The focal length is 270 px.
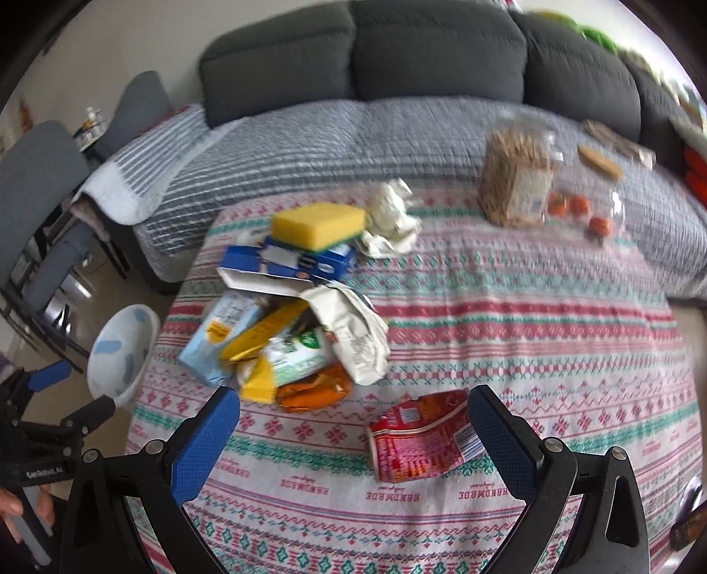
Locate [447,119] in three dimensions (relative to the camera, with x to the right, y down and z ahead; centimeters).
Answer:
(19.7, -40.8, 45.4)

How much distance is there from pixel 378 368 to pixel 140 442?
288 millimetres

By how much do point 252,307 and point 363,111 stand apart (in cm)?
64.2

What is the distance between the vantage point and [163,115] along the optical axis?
2.329 feet

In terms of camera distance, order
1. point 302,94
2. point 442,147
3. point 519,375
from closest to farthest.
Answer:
point 519,375 → point 442,147 → point 302,94

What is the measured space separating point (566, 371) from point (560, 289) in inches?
4.02

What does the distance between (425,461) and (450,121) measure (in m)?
0.586

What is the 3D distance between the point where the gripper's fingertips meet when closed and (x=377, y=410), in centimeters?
10.3

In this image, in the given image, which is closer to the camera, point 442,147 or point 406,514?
point 406,514

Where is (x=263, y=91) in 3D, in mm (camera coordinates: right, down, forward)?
(-303, -719, 644)

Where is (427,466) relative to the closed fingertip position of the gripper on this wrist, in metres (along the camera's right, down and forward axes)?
(0.046, 0.067, 0.025)

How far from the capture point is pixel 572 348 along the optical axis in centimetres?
20.8

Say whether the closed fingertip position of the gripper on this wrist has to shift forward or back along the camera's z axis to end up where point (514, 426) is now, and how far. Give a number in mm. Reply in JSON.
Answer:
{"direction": "back", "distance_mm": 56}

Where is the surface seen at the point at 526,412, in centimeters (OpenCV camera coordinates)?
(14.4, 8.6, 18.7)

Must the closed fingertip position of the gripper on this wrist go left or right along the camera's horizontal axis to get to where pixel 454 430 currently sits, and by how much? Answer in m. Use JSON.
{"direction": "right", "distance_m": 0.065}

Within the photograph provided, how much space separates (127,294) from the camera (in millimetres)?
907

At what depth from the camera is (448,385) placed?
0.720ft

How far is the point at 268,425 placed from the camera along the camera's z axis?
0.222 meters

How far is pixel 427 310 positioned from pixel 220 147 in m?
0.650

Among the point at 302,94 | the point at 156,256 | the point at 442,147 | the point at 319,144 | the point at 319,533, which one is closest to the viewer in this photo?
the point at 319,533

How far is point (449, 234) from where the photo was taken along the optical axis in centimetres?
32.0

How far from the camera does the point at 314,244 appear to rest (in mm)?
237

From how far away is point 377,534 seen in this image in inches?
6.12

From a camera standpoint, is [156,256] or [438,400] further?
[156,256]

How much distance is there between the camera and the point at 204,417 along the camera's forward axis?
8.1 cm

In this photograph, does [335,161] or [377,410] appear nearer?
[377,410]

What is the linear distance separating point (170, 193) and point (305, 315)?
0.518m
